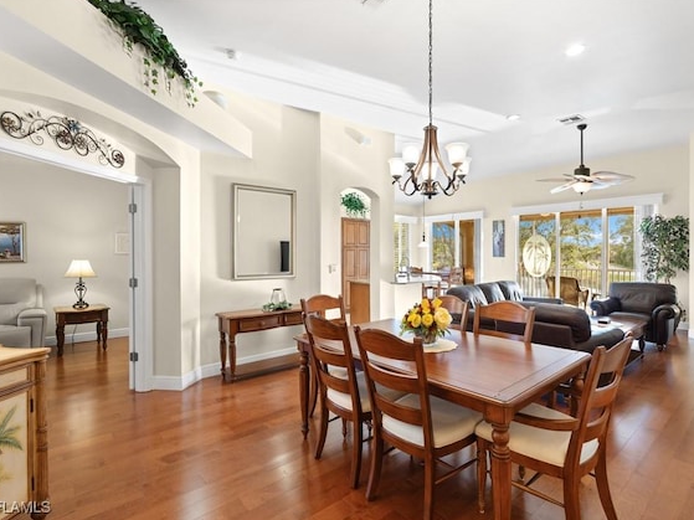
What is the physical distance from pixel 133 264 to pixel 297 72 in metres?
2.56

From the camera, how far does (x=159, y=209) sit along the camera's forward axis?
381cm

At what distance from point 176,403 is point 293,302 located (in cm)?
178

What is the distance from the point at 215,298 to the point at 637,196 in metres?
7.26

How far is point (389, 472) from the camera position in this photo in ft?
7.56

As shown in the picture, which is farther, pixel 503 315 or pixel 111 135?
pixel 111 135

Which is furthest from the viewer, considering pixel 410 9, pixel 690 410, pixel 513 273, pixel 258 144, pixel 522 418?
pixel 513 273

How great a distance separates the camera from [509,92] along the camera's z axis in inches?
153

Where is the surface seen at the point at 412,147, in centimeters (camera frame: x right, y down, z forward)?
(54, -92, 292)

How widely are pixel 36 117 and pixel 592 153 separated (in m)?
7.72

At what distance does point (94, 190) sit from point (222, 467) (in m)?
5.27

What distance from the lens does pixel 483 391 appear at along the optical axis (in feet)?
5.28

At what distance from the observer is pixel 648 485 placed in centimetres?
207

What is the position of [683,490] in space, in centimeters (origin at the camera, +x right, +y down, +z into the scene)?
(195, 134, 202)

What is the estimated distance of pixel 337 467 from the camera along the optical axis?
7.77ft

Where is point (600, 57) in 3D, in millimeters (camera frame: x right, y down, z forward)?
(2259, -1802, 3118)

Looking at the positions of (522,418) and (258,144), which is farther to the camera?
(258,144)

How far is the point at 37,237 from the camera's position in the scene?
5.46 metres

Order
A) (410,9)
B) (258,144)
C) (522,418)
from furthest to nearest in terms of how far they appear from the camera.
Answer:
(258,144)
(410,9)
(522,418)

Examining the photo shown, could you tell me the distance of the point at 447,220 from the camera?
32.0ft

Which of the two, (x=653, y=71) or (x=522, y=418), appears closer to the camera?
(x=522, y=418)

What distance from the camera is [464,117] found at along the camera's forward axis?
4660mm

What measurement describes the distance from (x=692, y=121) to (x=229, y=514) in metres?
6.86
